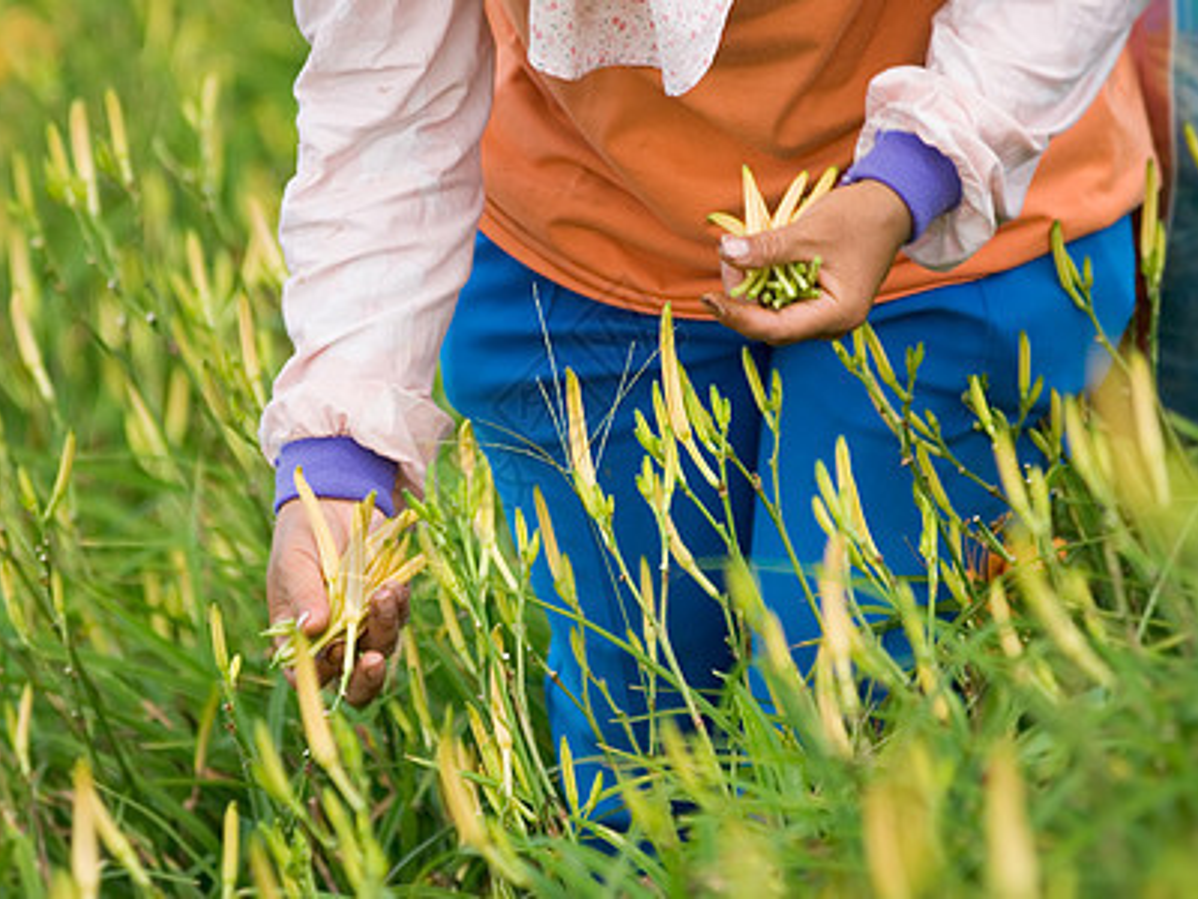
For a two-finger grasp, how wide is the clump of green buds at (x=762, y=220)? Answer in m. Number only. 0.07
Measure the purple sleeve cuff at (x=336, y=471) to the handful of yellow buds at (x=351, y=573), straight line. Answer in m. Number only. 0.12
